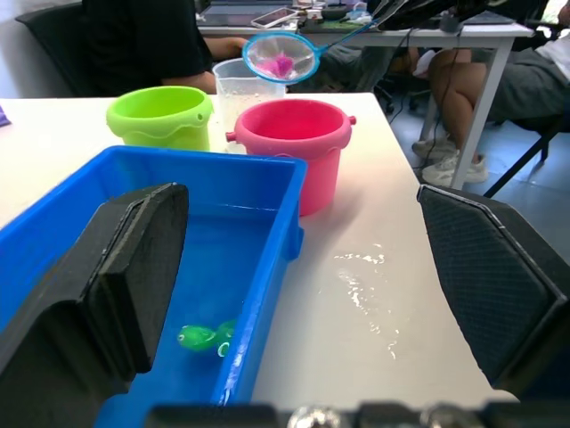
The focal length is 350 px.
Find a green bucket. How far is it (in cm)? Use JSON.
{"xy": [179, 116], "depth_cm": 35.4}
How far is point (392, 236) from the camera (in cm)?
32.8
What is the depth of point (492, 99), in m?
1.069
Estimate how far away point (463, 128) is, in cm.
125.5
